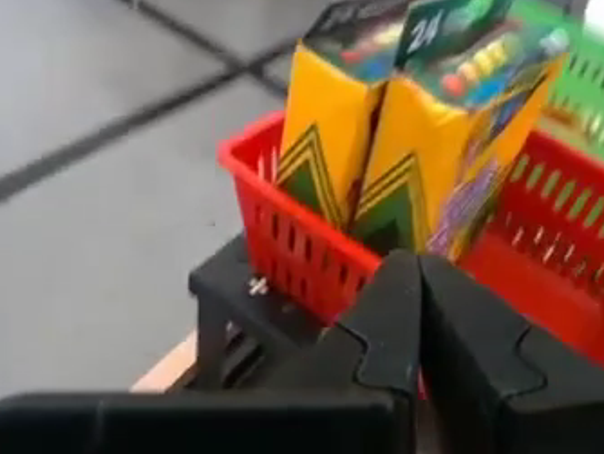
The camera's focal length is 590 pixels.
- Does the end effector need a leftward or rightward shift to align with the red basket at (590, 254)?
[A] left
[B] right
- B
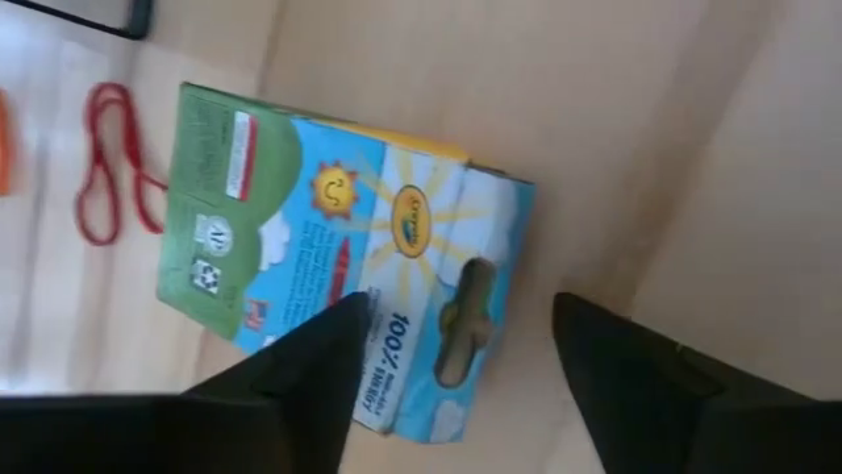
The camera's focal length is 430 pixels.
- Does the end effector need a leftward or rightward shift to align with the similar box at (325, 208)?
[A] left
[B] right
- A
